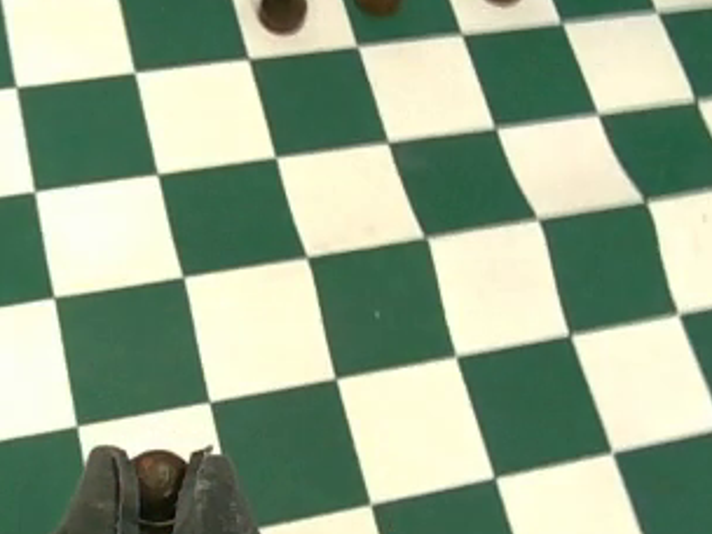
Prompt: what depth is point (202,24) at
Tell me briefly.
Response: 332 mm or so.

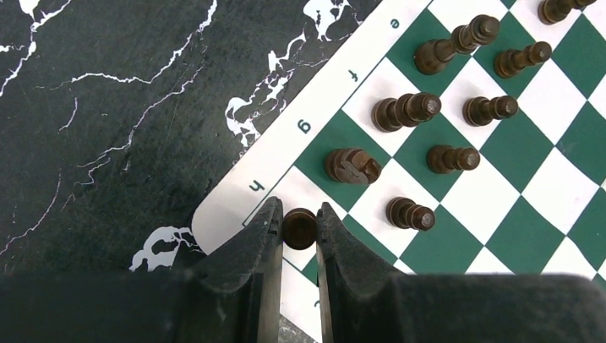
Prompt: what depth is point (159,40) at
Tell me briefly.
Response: 165 mm or so.

